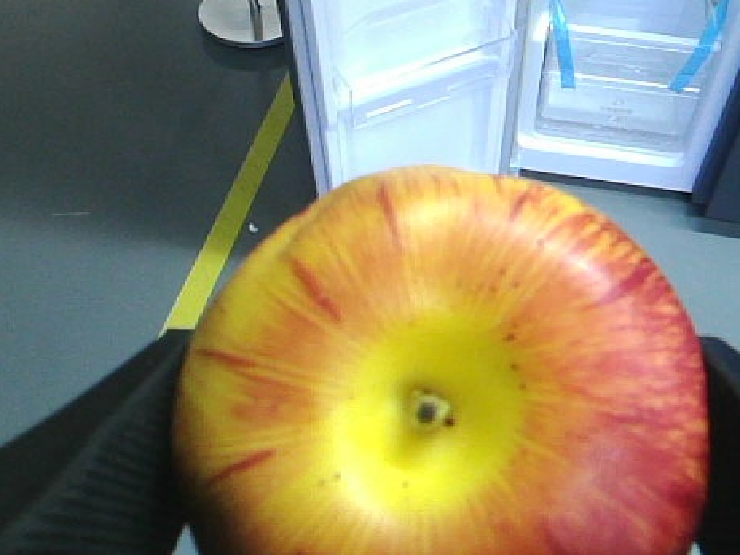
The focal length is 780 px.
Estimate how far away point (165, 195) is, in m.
1.598
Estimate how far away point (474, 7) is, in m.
1.179
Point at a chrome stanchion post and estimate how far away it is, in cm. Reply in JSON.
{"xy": [238, 11], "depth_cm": 194.4}
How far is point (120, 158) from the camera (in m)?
1.665
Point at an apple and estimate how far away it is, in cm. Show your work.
Location: (440, 393)
Edge pixels: (179, 383), (704, 383)
Apparent size = 704 - 179 = 525 px
Real size ≈ 6.5 cm
Depth = focal length * real size / apparent size = 780 * 6.5 / 525 = 9.7 cm
